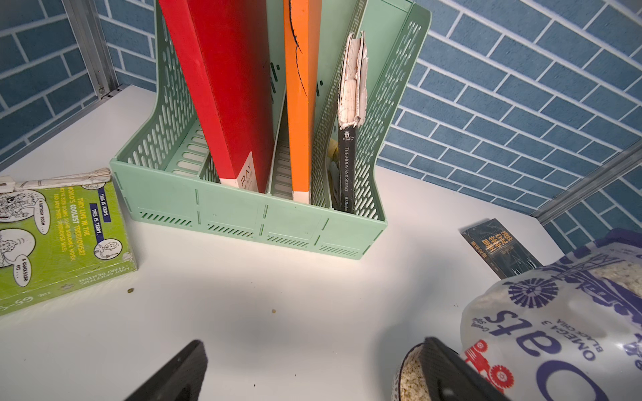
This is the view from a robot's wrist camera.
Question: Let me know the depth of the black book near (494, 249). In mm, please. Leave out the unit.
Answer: 478

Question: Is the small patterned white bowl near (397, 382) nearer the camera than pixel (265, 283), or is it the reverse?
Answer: small patterned white bowl near (397, 382)

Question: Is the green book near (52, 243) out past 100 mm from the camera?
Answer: Yep

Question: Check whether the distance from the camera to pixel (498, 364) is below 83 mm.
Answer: Nope

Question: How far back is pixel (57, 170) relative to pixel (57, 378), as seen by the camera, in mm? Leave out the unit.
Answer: 116

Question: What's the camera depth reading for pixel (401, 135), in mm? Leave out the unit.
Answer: 535

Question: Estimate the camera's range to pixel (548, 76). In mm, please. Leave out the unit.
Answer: 435

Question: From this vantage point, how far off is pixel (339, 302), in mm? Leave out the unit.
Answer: 307

